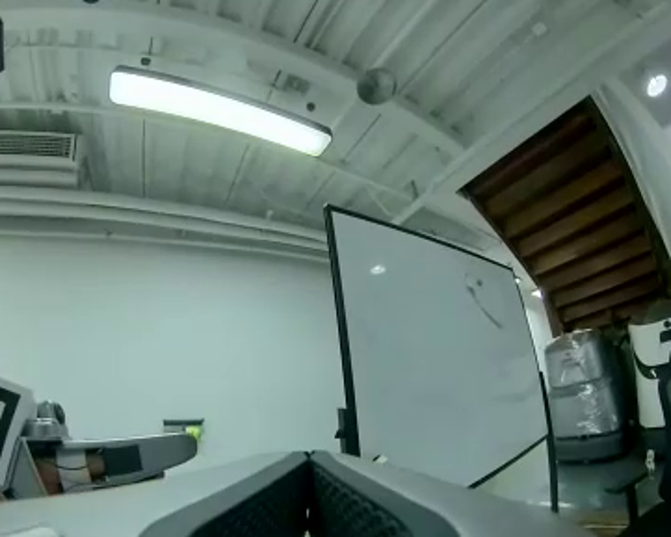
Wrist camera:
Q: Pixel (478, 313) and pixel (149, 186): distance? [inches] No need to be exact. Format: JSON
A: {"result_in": 96}
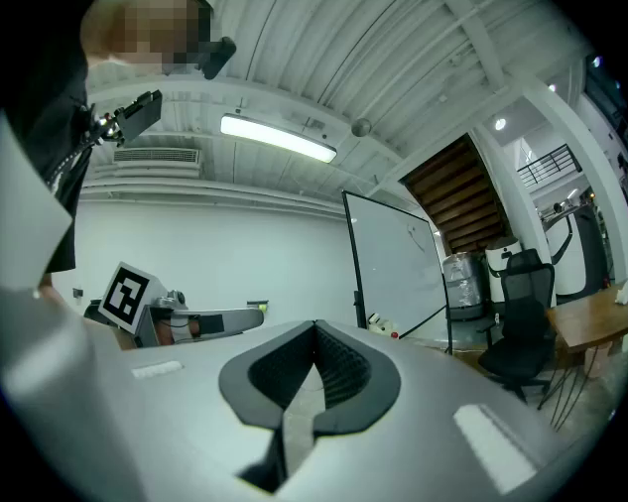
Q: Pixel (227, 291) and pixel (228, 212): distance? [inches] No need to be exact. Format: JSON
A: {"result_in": 46}
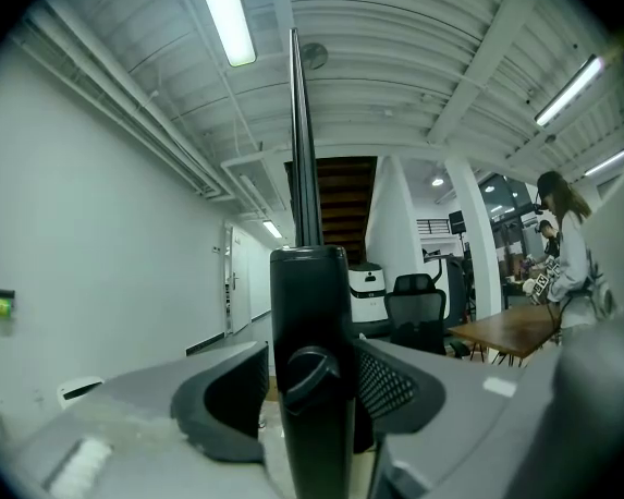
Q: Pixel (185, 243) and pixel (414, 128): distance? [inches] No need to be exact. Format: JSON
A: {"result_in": 126}
